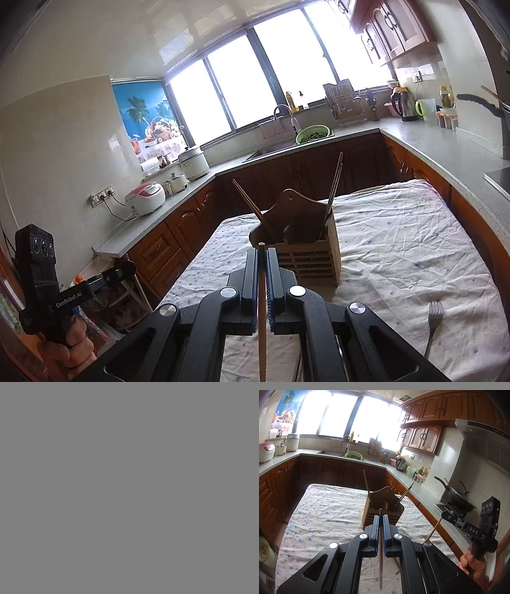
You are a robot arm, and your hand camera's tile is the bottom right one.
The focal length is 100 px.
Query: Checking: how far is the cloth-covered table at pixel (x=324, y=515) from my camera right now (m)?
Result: approximately 0.373 meters
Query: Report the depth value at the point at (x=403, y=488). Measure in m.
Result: approximately 1.055 meters
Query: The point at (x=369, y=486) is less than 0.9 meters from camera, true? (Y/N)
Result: N
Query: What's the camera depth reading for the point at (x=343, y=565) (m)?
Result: approximately 0.046 meters
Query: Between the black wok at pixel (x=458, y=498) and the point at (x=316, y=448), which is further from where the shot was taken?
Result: the point at (x=316, y=448)
